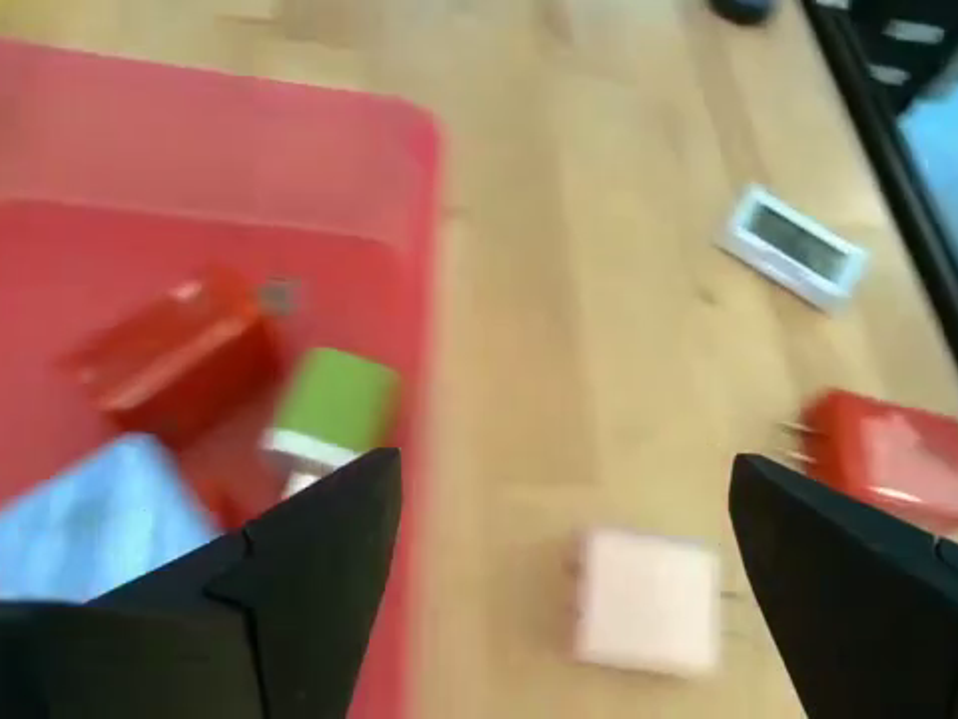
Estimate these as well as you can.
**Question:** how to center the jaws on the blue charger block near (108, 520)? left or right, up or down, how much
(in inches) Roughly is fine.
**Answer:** The move is 4 in left and 1 in down.

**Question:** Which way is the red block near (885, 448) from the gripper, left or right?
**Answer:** Looks like right.

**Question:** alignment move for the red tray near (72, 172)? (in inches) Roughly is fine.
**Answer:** 7 in left and 2 in up in the gripper's frame.

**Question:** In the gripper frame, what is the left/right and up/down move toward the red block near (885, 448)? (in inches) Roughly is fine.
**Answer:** Aligning the claw with the red block near (885, 448) in gripper coordinates takes 5 in right and 2 in down.

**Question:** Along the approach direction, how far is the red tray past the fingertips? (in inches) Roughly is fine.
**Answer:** Approx. 6 in.

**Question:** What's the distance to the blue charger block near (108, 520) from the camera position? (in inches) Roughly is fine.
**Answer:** 6 in from the camera.

